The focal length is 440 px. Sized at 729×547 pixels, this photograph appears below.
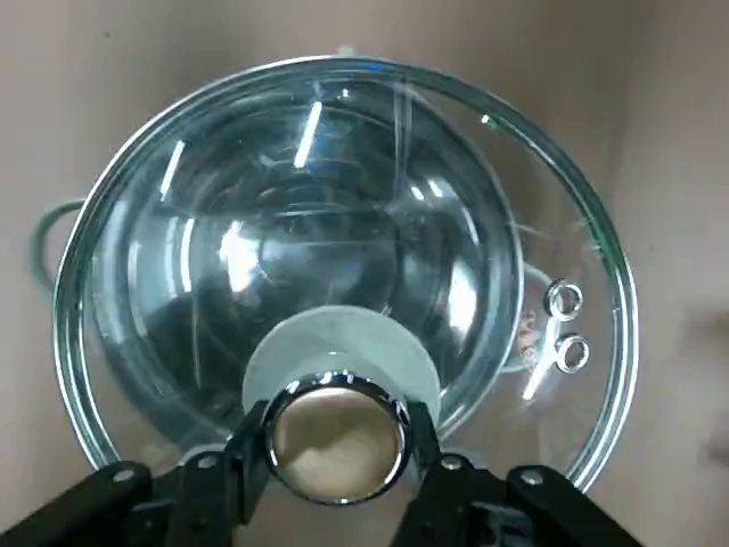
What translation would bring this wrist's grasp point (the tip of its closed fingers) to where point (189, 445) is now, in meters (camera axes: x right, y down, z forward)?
(-0.083, 0.034, 0.070)

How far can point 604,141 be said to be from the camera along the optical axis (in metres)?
0.376

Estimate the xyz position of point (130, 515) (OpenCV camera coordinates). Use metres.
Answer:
(-0.052, 0.052, 0.096)

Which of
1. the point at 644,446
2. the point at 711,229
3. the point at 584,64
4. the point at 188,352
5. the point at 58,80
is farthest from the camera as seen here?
the point at 644,446

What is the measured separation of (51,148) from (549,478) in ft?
1.309

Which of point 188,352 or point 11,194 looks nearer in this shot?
point 188,352

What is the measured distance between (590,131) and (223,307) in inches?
12.94

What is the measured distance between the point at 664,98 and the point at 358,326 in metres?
0.380

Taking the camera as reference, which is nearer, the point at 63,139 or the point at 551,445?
the point at 63,139

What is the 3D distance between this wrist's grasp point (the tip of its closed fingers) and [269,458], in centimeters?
3.3

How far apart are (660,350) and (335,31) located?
1.348ft

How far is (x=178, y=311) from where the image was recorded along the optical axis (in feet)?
0.822

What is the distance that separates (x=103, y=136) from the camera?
13.37 inches

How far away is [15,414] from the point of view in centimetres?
37.8

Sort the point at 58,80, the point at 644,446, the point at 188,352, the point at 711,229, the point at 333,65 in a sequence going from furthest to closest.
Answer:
the point at 644,446 → the point at 711,229 → the point at 58,80 → the point at 188,352 → the point at 333,65

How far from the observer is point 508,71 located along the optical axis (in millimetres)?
357

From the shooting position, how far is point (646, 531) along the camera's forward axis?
464 millimetres

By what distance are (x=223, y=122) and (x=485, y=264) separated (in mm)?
158

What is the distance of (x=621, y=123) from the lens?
37.4 centimetres

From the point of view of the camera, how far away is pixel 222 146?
0.208m

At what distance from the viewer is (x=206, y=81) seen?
0.339 metres

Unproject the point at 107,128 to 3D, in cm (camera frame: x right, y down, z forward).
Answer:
(-20.0, -11.7, 33.9)

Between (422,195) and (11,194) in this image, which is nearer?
(422,195)

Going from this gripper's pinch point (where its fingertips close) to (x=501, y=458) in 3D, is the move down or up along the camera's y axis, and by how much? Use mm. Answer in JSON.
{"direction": "down", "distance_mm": 108}

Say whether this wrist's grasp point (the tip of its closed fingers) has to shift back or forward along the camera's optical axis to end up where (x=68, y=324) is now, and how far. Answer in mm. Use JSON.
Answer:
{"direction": "forward", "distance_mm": 29}

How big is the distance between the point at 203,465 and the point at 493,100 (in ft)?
0.546

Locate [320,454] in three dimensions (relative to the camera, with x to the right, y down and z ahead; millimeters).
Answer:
(-14, 51, 130)
